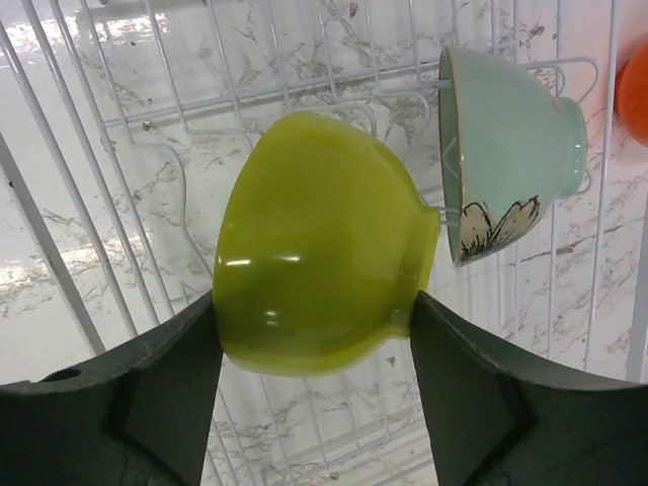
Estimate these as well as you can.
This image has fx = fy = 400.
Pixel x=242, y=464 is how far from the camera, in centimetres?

Around 33.3 cm.

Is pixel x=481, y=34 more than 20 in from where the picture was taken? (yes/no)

No

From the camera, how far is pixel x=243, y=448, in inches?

Roughly 12.9 in from the viewpoint.

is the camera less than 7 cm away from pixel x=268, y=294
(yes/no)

No

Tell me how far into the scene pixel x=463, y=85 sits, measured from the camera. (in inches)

Its depth is about 6.8 in.

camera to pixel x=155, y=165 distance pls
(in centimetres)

Close to 24.4 cm.

